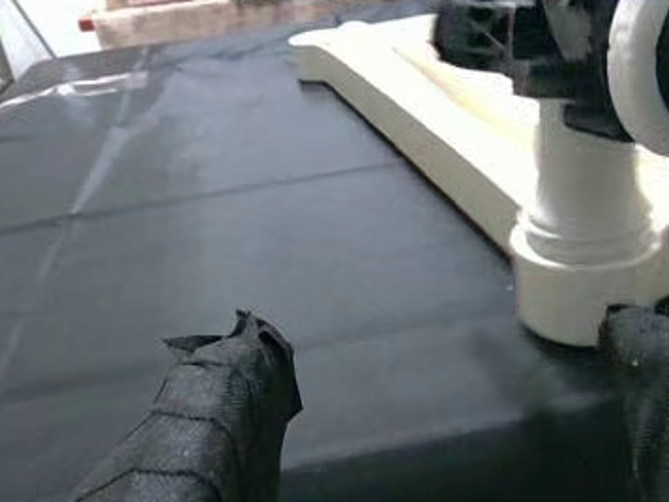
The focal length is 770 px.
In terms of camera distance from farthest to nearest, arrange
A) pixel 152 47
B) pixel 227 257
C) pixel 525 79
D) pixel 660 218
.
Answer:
pixel 152 47 > pixel 227 257 > pixel 660 218 > pixel 525 79

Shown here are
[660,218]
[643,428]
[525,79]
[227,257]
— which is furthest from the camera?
[227,257]

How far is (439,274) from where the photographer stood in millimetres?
335

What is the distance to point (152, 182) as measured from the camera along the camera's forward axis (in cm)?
50.3

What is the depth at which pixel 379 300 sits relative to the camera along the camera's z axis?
322 mm

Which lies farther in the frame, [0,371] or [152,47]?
[152,47]

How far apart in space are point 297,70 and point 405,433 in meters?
0.55

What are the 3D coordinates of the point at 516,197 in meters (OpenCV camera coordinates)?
(0.079, -0.023, 0.327)

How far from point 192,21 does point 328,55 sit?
768 mm

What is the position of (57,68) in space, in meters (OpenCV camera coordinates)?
(-0.320, -0.211, 0.916)

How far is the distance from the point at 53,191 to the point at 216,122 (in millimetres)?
146

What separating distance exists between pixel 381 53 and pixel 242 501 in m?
0.56

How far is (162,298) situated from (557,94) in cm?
21.0

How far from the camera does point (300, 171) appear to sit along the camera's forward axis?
1.582 ft

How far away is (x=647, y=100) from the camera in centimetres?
17.2

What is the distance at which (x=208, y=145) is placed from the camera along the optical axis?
0.56 m

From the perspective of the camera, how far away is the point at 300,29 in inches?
36.55

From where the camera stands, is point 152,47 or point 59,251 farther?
point 152,47

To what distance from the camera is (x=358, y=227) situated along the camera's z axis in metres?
0.39

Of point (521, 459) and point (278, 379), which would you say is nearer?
point (278, 379)

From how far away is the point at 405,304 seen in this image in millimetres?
315

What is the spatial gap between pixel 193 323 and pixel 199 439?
25.9 centimetres

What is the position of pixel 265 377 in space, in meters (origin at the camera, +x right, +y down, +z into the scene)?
(-0.008, 0.015, 0.091)
